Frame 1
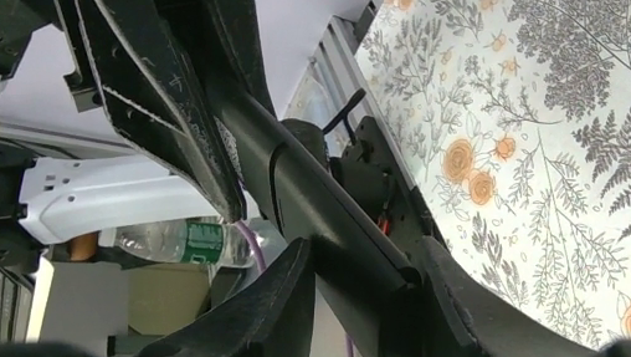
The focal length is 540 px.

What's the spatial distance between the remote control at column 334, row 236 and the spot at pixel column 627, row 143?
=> They're about 269 millimeters apart.
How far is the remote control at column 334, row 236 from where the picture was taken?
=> It's about 136 millimeters away.
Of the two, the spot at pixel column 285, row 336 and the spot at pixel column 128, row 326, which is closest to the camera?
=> That would be the spot at pixel column 285, row 336.
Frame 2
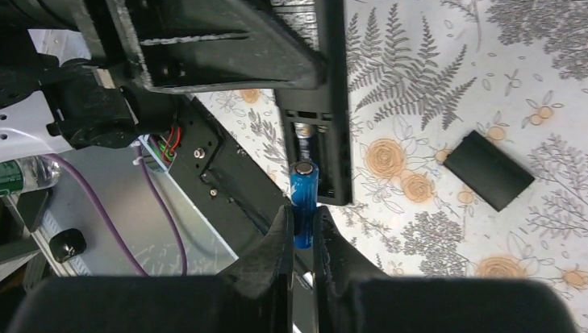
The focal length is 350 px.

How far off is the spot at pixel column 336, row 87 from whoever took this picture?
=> It's 159 millimeters away.
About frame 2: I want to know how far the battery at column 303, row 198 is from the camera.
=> 131 millimeters or so.
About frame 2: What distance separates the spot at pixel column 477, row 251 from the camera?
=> That's 307 millimeters.
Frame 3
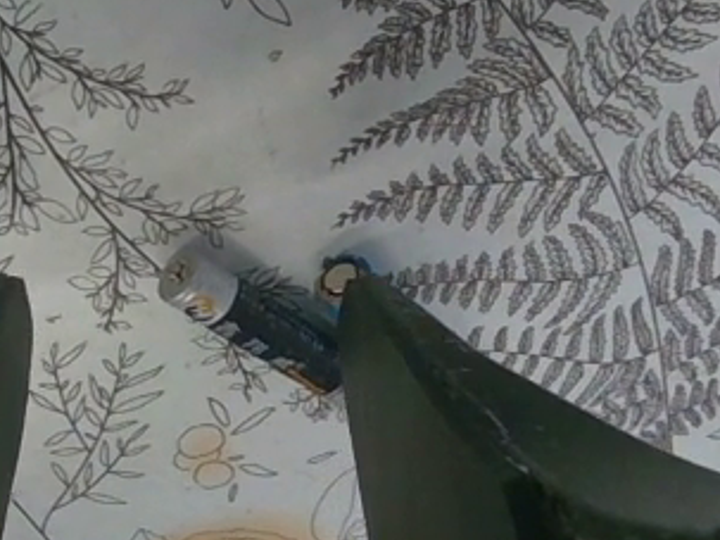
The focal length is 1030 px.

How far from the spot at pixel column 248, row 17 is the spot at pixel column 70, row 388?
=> About 78 millimeters, straight-line.
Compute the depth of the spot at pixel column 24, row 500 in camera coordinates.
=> Estimated at 199 millimeters.
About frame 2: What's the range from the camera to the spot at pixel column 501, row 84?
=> 275 millimeters, roughly.
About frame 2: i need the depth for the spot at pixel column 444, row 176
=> About 311 millimeters.
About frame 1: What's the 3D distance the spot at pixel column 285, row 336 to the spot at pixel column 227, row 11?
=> Around 159 millimeters.
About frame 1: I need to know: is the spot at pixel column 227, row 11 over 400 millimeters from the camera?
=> no
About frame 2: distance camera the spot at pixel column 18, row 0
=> I'd estimate 178 millimeters.
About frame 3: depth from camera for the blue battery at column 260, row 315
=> Roughly 176 millimeters from the viewpoint.
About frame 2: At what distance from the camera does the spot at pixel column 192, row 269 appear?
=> Close to 519 millimeters.
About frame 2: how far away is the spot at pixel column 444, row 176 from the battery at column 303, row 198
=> I'd say 224 millimeters.
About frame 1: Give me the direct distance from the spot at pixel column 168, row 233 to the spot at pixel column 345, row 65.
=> It comes to 351 millimeters.
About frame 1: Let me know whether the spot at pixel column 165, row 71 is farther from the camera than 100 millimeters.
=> yes
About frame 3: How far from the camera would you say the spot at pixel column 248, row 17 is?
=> Close to 144 millimeters.
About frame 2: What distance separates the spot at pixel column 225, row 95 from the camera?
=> Its depth is about 430 millimeters.
